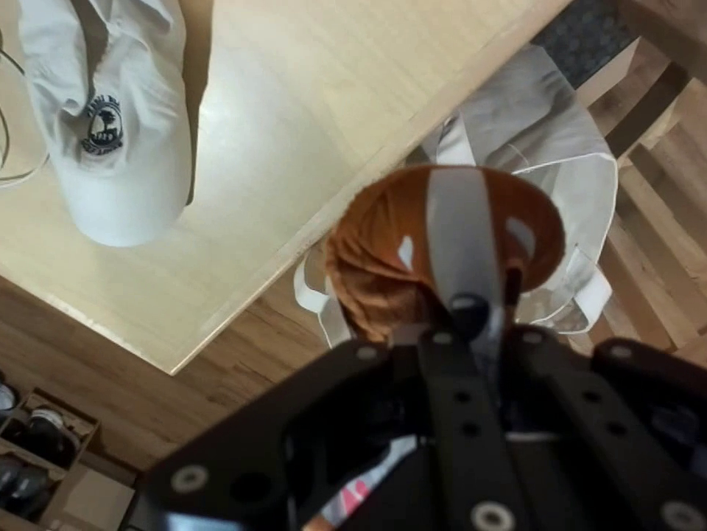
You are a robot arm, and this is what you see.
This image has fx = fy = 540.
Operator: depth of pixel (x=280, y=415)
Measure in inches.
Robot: Depth: 3.9 inches.
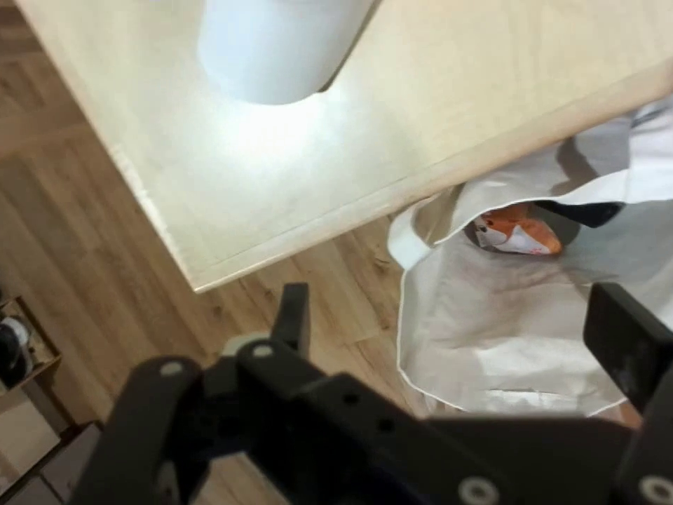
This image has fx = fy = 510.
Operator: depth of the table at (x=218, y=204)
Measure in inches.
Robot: Depth: 18.4 inches.
